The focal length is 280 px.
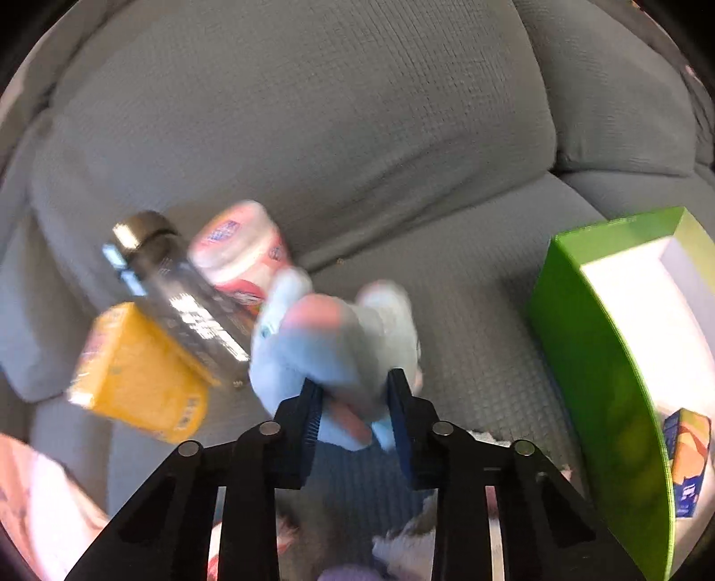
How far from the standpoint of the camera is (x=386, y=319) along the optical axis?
0.414 ft

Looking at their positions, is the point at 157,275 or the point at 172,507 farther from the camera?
the point at 157,275

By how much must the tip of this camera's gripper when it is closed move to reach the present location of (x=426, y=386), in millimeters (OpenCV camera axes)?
(45, 16, 39)

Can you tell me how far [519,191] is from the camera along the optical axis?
251mm

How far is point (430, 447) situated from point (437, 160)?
0.713 feet

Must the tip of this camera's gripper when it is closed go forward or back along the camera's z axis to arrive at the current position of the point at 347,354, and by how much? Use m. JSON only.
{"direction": "back", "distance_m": 0.023}

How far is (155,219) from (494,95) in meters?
0.318

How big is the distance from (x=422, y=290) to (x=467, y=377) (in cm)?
8.1

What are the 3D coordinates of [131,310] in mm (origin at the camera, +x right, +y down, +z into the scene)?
(-172, 4, 160)

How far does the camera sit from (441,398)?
16.1 centimetres

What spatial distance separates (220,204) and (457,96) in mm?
216

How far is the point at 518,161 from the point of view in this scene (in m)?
0.226

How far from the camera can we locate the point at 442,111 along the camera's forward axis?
17.7cm

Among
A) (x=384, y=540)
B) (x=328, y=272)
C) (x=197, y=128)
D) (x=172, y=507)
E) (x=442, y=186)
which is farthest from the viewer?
(x=328, y=272)

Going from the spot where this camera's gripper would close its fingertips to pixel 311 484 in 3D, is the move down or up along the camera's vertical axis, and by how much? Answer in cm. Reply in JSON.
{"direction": "down", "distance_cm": 8.1}

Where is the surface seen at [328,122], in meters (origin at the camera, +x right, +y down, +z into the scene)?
(-0.020, -0.134, 0.171)

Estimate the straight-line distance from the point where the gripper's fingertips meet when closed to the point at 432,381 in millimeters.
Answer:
65

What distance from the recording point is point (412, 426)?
0.264ft

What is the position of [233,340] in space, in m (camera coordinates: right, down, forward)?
(-0.101, 0.030, 0.211)

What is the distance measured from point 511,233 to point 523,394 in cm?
14.9

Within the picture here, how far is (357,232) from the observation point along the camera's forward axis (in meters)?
0.241

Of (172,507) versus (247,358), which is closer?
(172,507)

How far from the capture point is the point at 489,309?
185 mm

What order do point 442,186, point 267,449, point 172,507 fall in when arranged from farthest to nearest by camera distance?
1. point 442,186
2. point 267,449
3. point 172,507

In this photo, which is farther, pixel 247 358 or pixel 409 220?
pixel 409 220

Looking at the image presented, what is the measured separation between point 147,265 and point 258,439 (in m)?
0.189

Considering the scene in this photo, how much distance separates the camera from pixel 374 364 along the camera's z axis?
0.114 m
